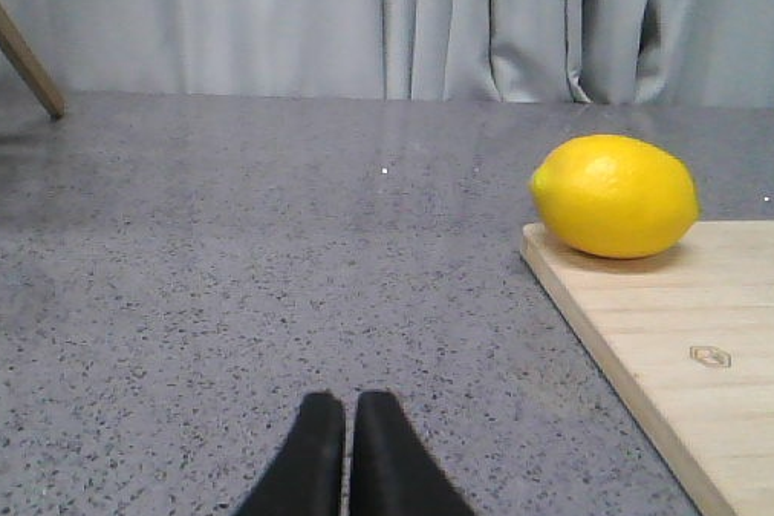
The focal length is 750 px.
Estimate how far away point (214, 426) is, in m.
0.30
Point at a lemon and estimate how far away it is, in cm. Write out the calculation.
Position in the image: (614, 193)
Endpoints: (534, 196), (695, 196)
Span in the image = 695 − 534 = 161 px
Actual span ≈ 7.8 cm
Depth = focal length × actual span / span in the image = 750 × 7.8 / 161 = 36.3 cm
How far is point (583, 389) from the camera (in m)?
0.33
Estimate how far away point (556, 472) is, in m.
0.28
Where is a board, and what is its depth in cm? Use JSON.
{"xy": [712, 334], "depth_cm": 34.3}
